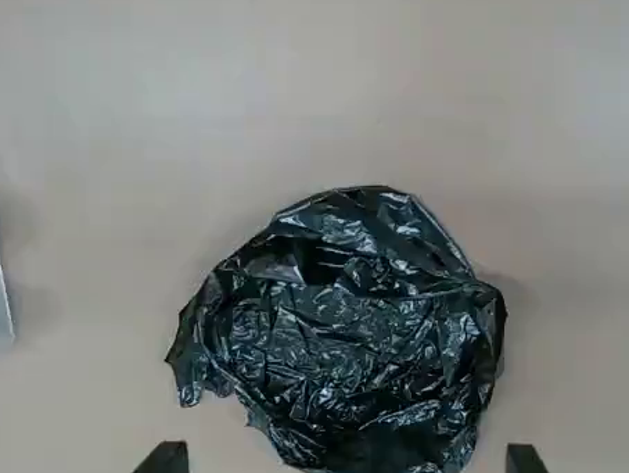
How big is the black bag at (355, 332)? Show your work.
True span ~ 33.9 cm
Endpoints: (225, 260), (486, 406)
Span in pixels = sqrt((486 - 225)**2 + (406 - 260)**2) = 299 px
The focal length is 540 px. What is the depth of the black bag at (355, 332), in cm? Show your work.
Distance from the camera = focal length * true span / span in pixels = 540 * 33.9 / 299 = 61.2 cm
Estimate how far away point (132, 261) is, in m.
0.634
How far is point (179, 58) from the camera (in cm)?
57.9
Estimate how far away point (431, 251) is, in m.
0.573
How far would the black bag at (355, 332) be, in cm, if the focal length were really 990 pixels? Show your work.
Distance from the camera = focal length * true span / span in pixels = 990 * 33.9 / 299 = 112.2 cm
